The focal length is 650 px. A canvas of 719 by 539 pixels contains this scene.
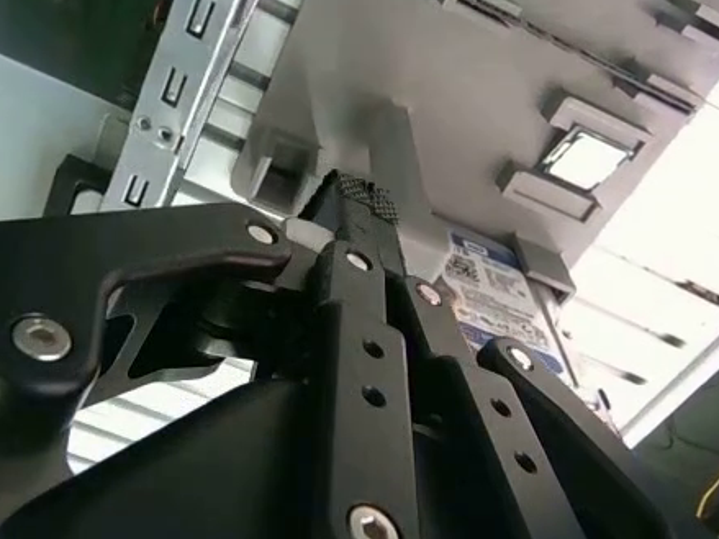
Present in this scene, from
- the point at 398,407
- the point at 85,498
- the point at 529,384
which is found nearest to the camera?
the point at 85,498

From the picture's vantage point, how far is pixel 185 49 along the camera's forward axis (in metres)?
0.176

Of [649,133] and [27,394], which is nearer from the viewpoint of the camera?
[27,394]

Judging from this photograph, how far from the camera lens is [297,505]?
71 millimetres

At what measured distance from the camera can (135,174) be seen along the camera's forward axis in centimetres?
19.8

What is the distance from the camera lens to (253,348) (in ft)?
0.366

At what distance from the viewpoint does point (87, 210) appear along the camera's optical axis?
0.676 feet

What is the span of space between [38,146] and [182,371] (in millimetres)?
135

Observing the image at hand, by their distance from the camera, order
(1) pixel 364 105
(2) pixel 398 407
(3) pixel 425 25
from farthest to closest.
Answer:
(1) pixel 364 105
(3) pixel 425 25
(2) pixel 398 407

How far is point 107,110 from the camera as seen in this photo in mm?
199

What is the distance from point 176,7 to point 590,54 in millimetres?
243

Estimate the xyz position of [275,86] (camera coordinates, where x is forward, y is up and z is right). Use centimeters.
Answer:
(35.1, 10.1, -4.6)

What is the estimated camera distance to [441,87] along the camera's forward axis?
0.353 metres

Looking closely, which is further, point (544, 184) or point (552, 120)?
point (544, 184)

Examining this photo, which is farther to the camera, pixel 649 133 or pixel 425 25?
pixel 649 133

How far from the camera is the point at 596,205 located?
0.384 meters

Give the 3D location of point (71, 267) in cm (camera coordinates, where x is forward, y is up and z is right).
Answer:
(8.1, 0.0, -3.7)

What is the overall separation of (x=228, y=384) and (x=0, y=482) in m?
0.425

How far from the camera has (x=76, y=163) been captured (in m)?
0.205

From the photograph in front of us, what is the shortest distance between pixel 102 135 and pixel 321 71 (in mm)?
169

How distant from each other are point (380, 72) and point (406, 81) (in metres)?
0.015

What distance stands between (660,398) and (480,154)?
0.254 m

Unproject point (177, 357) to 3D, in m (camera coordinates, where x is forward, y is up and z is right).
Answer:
(0.106, -0.015, -0.030)
